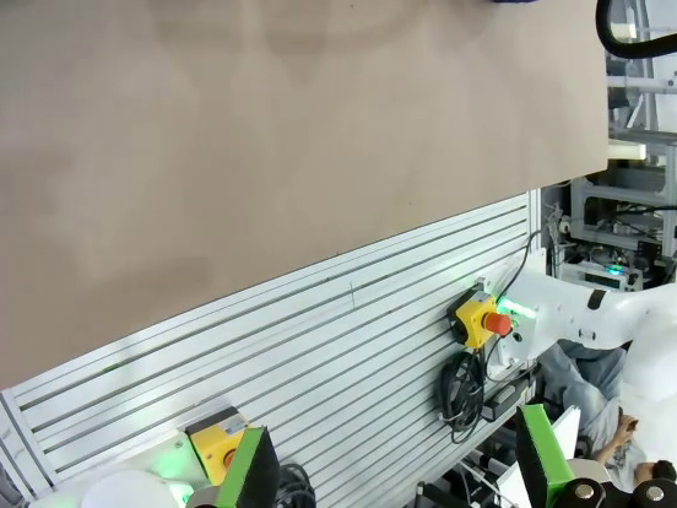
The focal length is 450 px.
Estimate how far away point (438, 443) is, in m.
0.902
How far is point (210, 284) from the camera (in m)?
0.356
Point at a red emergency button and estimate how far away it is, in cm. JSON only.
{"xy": [498, 324], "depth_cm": 75.8}
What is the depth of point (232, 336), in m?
0.533
